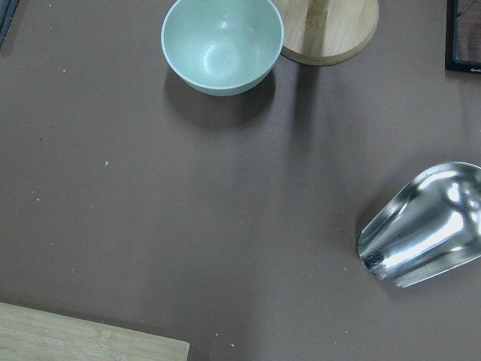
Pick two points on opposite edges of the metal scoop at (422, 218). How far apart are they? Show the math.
Real size ≈ 9.2 cm
Opposite edges: (408, 183), (444, 271)
Size in the image = √((444 - 408)² + (271 - 183)²) = 95 px
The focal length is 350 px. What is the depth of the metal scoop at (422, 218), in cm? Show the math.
Depth = focal length × real size / size in the image = 350 × 9.2 / 95 = 33.9 cm
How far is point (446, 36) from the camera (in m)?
0.43
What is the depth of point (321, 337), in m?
0.36
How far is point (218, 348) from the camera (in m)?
0.36
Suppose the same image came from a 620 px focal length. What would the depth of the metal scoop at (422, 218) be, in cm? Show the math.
Depth = focal length × real size / size in the image = 620 × 9.2 / 95 = 60.0 cm
